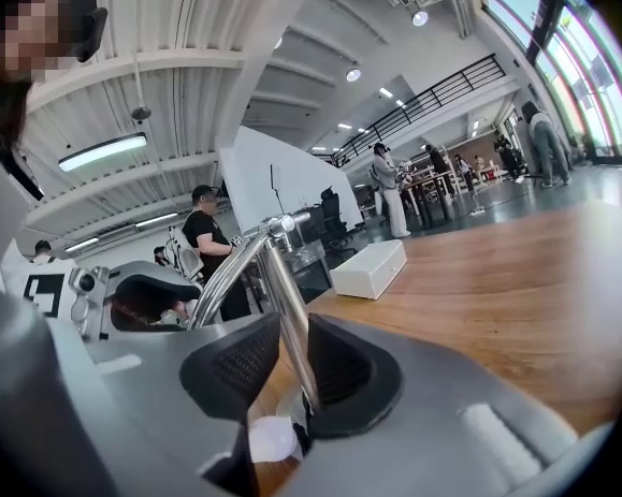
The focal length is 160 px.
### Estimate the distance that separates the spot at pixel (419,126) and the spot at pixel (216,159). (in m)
6.094 m

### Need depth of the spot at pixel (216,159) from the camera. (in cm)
247.9 cm

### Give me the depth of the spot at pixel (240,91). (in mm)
1241 mm

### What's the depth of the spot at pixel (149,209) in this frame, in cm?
293.5 cm

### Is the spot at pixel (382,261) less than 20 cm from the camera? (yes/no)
no

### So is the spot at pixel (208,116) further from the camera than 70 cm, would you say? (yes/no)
yes

